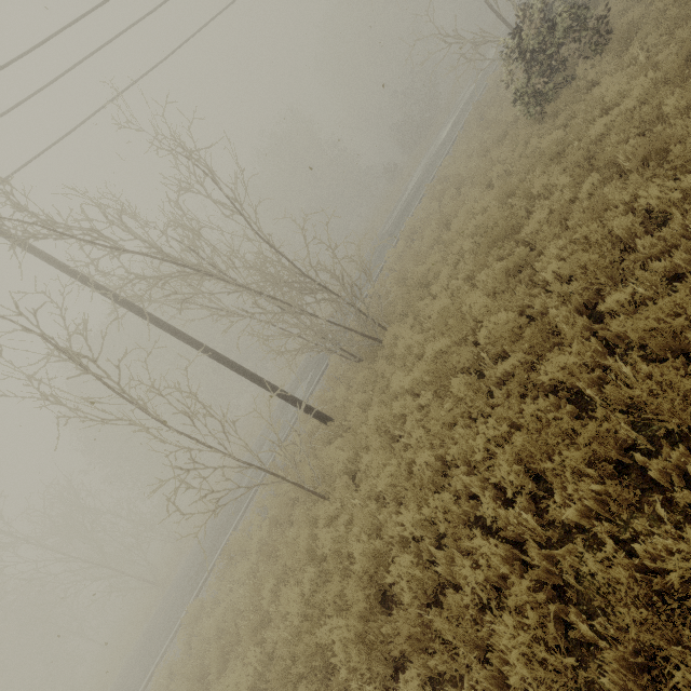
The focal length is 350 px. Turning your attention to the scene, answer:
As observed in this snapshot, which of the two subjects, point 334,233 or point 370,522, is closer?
point 370,522

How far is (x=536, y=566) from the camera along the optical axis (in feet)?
12.1

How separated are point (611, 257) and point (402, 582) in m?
5.43

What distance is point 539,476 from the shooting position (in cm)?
439

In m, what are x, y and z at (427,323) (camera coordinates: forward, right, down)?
(9.74, 2.30, -0.62)

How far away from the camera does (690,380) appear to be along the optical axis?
10.4 feet

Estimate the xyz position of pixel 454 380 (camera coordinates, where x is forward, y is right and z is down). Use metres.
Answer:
(6.41, 2.01, 0.65)

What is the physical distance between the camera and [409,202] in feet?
71.7

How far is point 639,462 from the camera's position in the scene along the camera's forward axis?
3.44 metres

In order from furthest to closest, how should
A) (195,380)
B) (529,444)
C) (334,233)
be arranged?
(334,233)
(195,380)
(529,444)

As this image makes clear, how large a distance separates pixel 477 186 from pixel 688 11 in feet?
18.2

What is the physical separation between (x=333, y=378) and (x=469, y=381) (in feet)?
25.7

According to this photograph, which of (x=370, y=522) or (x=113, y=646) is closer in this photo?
(x=370, y=522)

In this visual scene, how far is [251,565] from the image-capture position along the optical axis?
987 centimetres

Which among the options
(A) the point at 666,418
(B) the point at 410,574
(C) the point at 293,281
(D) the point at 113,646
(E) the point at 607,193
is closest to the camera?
(A) the point at 666,418

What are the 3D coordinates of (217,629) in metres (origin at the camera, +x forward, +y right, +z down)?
(9.68, -3.58, 7.97)

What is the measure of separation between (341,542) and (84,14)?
1377cm

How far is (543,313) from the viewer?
5.78 meters

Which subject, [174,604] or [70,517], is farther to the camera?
[70,517]

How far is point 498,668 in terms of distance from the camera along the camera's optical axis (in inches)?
132

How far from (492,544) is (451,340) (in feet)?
14.0

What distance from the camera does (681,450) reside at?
10.3 ft

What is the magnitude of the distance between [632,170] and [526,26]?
23.1 feet
